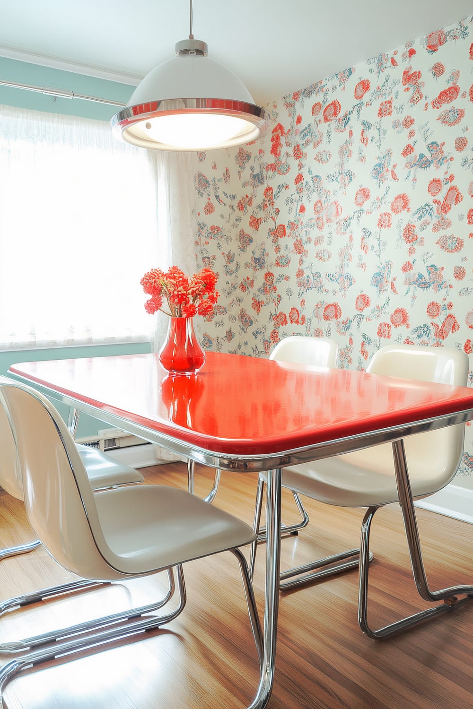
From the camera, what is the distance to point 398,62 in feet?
9.96

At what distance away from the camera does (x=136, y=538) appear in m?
1.37

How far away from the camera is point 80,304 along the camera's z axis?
3.43m

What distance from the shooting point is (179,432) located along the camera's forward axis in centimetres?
116

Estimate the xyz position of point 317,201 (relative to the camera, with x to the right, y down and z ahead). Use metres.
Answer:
(0.51, -0.97, 3.58)

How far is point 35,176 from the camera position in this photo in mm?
3211

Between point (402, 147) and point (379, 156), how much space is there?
160 mm

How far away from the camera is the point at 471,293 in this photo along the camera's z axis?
2.77 metres

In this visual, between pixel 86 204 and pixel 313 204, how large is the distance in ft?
4.63

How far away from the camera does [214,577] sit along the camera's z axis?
7.11ft

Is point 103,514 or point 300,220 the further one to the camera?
point 300,220

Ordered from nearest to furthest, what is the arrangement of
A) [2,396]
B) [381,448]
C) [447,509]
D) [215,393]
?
[2,396] → [215,393] → [381,448] → [447,509]

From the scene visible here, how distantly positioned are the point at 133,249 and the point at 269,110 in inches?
54.2

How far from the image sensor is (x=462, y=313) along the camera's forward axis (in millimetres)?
2812

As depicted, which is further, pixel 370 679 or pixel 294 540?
pixel 294 540

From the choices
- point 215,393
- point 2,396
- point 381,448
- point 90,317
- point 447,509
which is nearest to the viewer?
point 2,396

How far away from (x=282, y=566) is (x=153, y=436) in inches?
48.4

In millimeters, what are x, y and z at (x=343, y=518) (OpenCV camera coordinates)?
(524, 808, 2781)

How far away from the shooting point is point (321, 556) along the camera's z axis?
2355mm

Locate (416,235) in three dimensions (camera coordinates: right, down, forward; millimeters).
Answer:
(960, -633, 3010)

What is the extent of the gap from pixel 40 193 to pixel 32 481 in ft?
7.88

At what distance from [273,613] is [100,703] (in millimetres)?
542

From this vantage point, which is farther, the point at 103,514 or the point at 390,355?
the point at 390,355
